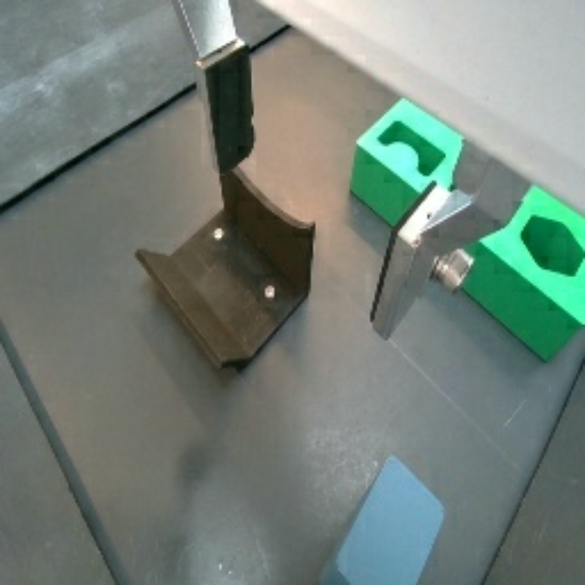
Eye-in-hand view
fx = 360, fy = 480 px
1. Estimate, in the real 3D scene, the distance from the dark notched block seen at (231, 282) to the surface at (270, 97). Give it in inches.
9.3 inches.
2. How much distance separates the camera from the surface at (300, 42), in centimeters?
54.1 centimeters.
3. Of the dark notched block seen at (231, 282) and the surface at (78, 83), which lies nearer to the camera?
The dark notched block seen at (231, 282).
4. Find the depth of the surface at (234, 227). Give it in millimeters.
371 millimeters.
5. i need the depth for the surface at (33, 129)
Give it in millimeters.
396 millimeters.
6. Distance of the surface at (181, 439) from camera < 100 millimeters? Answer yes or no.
No.
